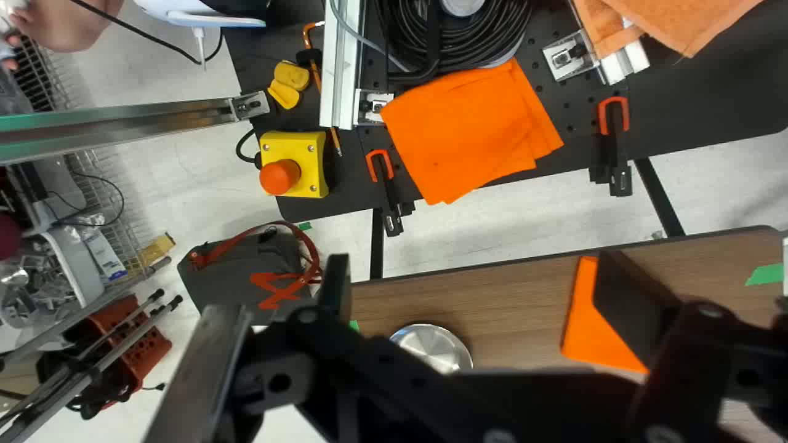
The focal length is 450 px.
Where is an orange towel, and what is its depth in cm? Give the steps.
Pixel: (471, 130)
Edges: (401, 158), (539, 101)
Span in pixels = √((539 − 401)² + (158 − 101)²) = 149 px
Actual span ≈ 17.0 cm
Depth = focal length × actual span / span in pixels = 450 × 17.0 / 149 = 51.3 cm
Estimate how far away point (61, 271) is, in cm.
144.5
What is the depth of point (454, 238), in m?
1.433
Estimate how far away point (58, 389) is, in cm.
122.3
